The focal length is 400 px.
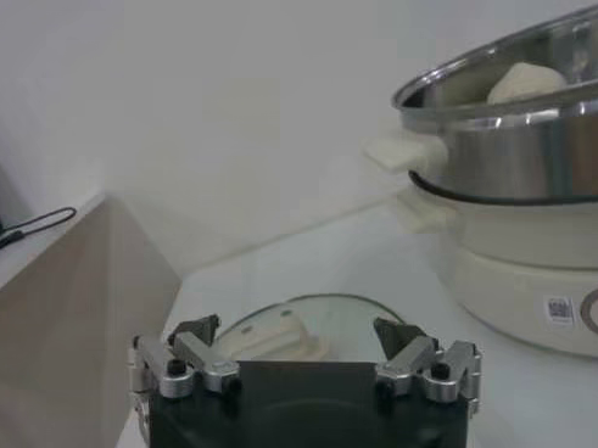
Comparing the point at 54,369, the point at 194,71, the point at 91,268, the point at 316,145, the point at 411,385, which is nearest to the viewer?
the point at 411,385

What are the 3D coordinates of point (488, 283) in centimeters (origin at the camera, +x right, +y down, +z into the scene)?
(16.3, 5.1, 35.1)

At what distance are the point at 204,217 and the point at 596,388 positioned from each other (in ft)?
1.900

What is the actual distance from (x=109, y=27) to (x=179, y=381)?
61.2 centimetres

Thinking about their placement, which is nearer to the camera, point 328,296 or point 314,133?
point 328,296

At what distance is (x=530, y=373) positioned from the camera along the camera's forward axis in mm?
335

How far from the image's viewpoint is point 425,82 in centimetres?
41.9

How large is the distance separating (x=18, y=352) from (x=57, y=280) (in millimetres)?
207

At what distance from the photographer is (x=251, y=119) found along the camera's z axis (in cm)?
64.6

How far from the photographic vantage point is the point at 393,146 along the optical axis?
13.41 inches

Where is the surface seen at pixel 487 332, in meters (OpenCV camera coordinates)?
(0.179, 0.103, 0.385)

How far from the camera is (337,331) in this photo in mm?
455

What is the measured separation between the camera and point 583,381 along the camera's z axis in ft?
1.031

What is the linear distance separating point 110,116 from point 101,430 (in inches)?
28.24

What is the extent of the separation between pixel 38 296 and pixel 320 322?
0.599m

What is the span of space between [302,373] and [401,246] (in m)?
0.433

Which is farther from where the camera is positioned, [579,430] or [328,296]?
[328,296]

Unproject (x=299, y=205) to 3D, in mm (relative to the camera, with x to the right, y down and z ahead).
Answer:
(-1, -33, 707)

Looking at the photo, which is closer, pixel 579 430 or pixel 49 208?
pixel 579 430

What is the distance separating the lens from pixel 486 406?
32.3cm

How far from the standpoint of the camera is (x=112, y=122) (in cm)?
63.8

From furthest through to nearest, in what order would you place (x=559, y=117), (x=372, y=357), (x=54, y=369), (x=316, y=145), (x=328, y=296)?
(x=54, y=369)
(x=316, y=145)
(x=328, y=296)
(x=372, y=357)
(x=559, y=117)

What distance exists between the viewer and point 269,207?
70.7cm
